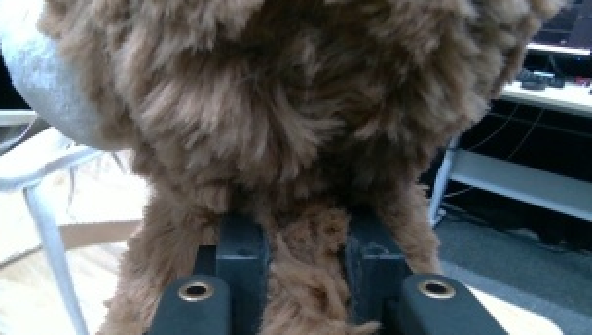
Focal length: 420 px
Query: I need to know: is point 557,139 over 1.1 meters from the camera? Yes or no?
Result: Yes
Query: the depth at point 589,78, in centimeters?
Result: That's 164.8 centimeters.
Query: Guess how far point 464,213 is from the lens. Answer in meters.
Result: 2.150 meters or so.
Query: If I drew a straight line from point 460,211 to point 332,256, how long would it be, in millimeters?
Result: They're about 2231 millimeters apart.
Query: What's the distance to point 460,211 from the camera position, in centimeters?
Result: Around 215.9 centimeters.
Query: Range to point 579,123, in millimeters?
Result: Roughly 1734 millimeters from the viewpoint.
